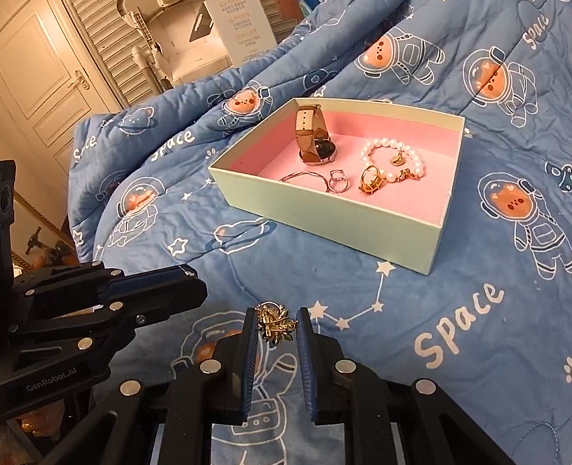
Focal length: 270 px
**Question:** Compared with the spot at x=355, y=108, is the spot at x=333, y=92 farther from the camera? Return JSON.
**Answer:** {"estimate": true}

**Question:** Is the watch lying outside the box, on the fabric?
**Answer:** No, the watch is inside the box.

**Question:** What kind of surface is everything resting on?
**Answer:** Everything is resting on a blue quilt or blanket printed with cartoon astronauts and stars.

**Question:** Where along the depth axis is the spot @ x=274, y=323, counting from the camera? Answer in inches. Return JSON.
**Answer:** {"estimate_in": 4.4}

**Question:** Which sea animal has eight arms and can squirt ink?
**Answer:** An octopus

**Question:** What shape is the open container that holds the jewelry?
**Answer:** It is a rectangular open-topped box.

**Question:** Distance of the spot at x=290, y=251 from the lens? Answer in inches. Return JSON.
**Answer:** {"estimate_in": 8.1}

